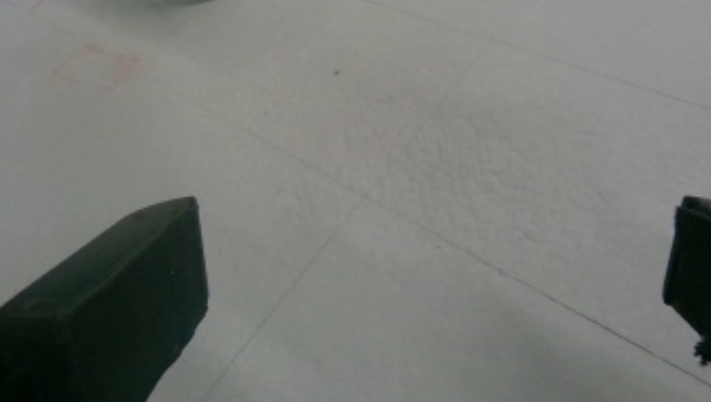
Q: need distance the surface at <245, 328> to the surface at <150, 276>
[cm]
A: Roughly 8.6 cm.
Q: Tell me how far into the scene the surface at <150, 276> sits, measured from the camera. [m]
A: Its depth is about 0.073 m.
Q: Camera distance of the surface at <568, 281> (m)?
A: Its depth is about 0.138 m.
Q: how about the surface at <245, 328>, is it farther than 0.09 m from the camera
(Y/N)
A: Y.
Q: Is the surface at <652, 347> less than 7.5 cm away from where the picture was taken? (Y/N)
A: N.
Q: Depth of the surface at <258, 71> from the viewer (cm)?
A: 21.8 cm, roughly.
